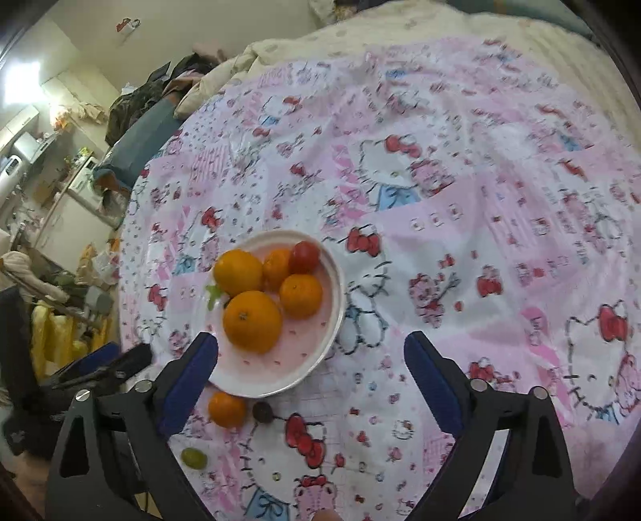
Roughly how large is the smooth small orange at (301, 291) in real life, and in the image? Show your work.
Physical size ≈ 4.5 cm
Endpoints: (301, 274), (301, 318)
Size in the image = 318 - 274 = 44 px
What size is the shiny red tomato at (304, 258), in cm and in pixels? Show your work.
Physical size ≈ 3.3 cm
Endpoints: (304, 241), (304, 273)
Size in the image = 273 - 241 = 32 px
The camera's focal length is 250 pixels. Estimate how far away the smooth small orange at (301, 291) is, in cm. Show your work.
Distance from the camera = focal length · physical size / size in the image = 250 · 4.5 / 44 = 25.6 cm
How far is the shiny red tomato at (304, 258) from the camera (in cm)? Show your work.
Distance from the camera = focal length · physical size / size in the image = 250 · 3.3 / 32 = 25.8 cm
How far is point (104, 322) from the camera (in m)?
1.10
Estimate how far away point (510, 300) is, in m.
0.17
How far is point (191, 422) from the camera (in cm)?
23.8
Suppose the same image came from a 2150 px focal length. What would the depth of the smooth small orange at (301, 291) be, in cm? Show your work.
Distance from the camera = focal length · physical size / size in the image = 2150 · 4.5 / 44 = 219.9 cm
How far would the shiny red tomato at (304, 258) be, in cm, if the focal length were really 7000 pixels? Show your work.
Distance from the camera = focal length · physical size / size in the image = 7000 · 3.3 / 32 = 721.9 cm
